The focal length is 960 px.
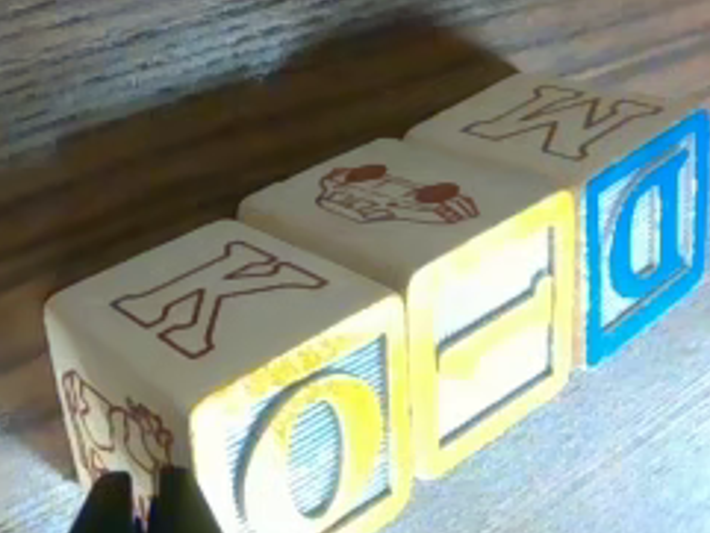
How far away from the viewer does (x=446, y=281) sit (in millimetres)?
112

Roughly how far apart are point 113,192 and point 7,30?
0.98 inches

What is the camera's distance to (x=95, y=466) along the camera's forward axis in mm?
113

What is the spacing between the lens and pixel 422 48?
145 millimetres

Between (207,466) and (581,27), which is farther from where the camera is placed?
(581,27)

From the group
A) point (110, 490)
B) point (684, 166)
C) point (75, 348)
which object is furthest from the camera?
point (684, 166)

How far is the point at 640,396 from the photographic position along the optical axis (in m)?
0.228

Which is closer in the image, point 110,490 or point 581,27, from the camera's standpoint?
point 110,490

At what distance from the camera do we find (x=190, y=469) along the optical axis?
0.301ft

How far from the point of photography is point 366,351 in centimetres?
10.5

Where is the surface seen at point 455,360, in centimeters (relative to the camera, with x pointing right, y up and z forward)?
(1.1, -1.1, 11.7)

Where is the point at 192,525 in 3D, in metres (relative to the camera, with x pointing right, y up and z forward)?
(-0.014, -0.021, 0.080)

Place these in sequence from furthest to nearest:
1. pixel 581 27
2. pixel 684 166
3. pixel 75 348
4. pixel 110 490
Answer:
1. pixel 581 27
2. pixel 684 166
3. pixel 75 348
4. pixel 110 490

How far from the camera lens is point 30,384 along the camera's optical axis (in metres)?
0.114

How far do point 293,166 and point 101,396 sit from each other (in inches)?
1.79

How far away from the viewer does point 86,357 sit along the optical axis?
0.104 m

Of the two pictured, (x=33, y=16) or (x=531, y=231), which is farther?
(x=531, y=231)

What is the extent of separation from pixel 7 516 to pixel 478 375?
0.061 metres

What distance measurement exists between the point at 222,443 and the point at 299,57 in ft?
0.190

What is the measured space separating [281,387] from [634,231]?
62 mm

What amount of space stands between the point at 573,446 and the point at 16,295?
138 mm

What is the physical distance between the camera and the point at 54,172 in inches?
4.24

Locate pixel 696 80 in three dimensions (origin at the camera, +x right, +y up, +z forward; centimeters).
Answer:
(6.6, 3.7, 20.5)
